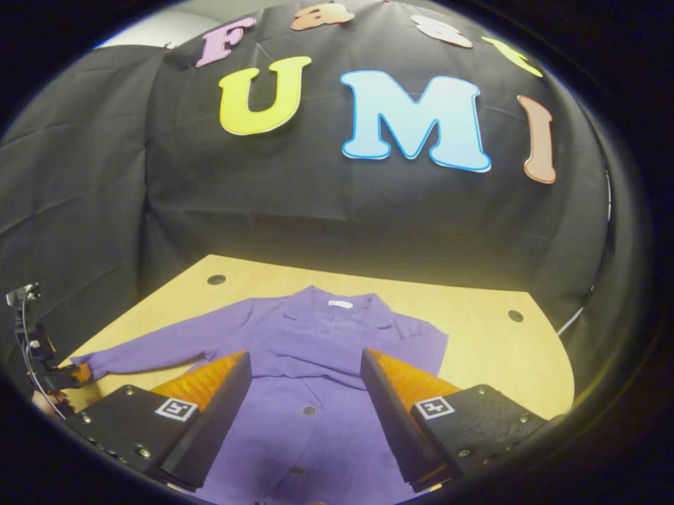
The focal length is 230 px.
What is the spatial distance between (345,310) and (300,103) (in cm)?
58.9

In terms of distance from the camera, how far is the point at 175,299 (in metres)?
0.449

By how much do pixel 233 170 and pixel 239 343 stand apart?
0.515m

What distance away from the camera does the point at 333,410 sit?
23.4 cm

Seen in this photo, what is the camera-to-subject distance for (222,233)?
2.147ft

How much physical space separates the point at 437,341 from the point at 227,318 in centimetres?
42.3

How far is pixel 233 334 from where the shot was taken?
368 mm

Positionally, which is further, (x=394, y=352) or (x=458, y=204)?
(x=458, y=204)

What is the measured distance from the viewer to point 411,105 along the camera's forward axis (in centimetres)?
39.6

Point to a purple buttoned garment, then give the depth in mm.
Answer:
(312, 393), 258 mm

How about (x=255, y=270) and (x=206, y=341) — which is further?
(x=255, y=270)

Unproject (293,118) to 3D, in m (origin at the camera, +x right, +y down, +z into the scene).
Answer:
(-0.096, -0.388, 0.474)

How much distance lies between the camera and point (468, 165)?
1.394 feet

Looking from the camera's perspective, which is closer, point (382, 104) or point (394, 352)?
point (394, 352)

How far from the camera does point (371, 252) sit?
1.929 feet

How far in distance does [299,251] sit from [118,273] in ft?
2.542

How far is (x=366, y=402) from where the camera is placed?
0.816 feet

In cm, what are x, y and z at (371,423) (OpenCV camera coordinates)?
(5.6, 25.4, 21.5)

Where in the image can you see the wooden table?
(488, 351)
